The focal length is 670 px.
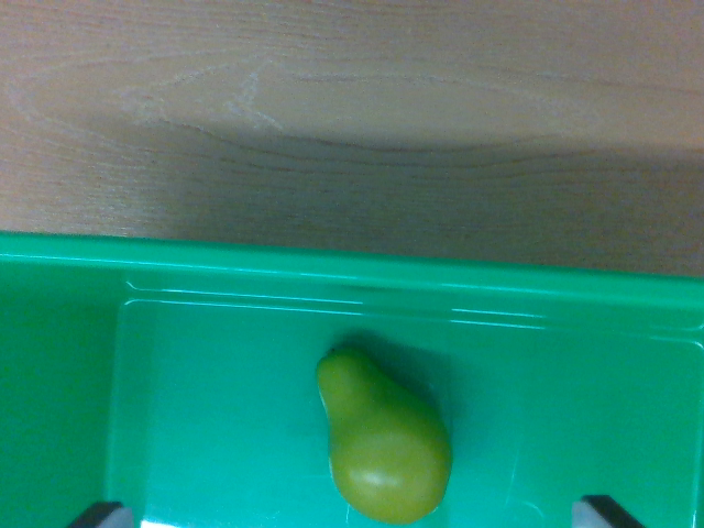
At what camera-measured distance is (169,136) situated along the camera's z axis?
0.404 meters

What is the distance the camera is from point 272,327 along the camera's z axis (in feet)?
1.320

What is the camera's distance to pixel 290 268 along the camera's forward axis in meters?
0.272

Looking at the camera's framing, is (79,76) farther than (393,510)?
Yes

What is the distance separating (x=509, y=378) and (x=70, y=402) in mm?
247

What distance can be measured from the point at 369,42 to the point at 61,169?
0.199 meters

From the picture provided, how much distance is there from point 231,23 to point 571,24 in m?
0.198

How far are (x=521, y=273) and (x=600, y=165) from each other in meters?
0.156

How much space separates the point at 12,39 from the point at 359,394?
296mm

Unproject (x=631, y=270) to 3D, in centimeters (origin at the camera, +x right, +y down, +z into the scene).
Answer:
(16.1, -0.1, 39.6)

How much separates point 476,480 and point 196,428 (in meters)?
0.170

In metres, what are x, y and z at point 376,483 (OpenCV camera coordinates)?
(0.010, 0.107, 0.340)

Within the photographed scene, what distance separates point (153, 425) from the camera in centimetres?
40.5

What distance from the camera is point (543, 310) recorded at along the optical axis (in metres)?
0.392

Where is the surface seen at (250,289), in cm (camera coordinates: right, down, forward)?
(-6.4, 1.1, 40.0)

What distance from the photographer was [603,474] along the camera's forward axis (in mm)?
395

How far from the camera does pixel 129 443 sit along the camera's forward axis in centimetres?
40.6

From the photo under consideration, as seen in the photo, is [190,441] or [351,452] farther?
[190,441]

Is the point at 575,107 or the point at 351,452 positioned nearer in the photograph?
the point at 351,452

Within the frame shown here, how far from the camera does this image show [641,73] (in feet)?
1.283

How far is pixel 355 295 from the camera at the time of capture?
0.398 meters
